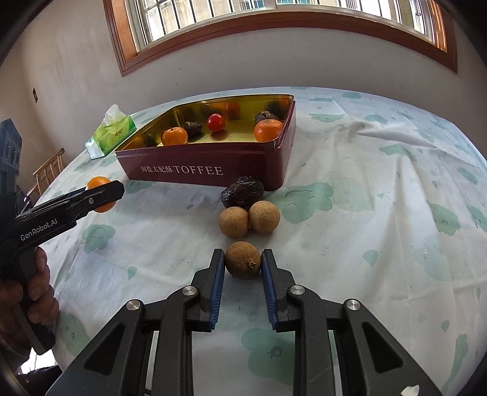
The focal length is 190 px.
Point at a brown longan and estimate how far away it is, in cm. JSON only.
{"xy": [243, 259], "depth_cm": 10.9}
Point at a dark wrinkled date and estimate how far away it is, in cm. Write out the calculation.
Pixel: (243, 192)
Opposite edges: (225, 207), (260, 181)
Size in the image = √((260 − 225)² + (207 − 181)²) = 44 px
Physical size ≈ 3.5 cm
Depth = focal length × physical size ÷ size in the image = 190 × 3.5 ÷ 44 = 15.1 cm
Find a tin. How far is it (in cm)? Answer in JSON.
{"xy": [210, 171], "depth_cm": 18.2}
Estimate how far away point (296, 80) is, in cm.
52.9
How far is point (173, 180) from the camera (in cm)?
21.2
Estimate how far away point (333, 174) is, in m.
0.175
